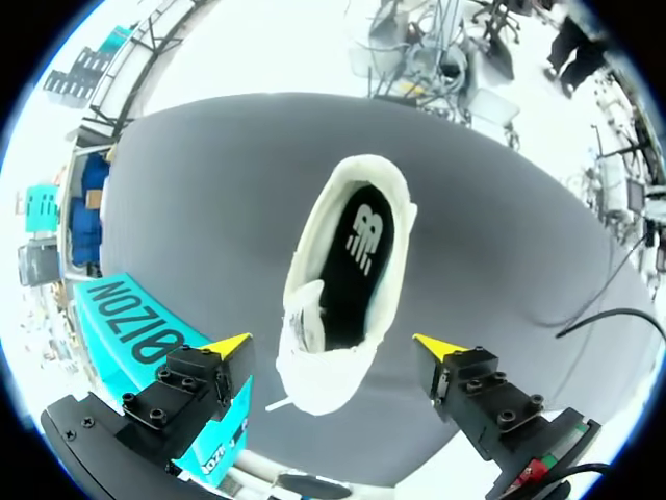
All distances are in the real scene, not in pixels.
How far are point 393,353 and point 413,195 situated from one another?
0.189 metres

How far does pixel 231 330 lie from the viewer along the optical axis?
0.287 meters

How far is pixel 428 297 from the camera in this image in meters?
0.232

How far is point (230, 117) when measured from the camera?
0.253m

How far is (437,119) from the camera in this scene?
8.12 inches

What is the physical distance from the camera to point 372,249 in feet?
0.638

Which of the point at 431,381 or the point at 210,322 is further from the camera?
the point at 210,322

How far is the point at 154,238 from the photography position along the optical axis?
305mm

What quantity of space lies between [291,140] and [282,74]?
123.2cm

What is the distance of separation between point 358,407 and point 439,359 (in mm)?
260

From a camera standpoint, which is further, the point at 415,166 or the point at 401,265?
the point at 415,166

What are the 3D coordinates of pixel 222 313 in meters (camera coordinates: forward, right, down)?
(0.287, -0.165, 0.084)

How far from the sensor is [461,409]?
0.053 metres

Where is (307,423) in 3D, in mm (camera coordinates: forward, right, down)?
(286, -44, 278)

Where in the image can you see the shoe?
(343,293)

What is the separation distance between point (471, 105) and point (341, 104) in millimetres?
883

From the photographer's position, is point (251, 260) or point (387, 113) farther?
point (251, 260)

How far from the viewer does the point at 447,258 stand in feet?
0.733
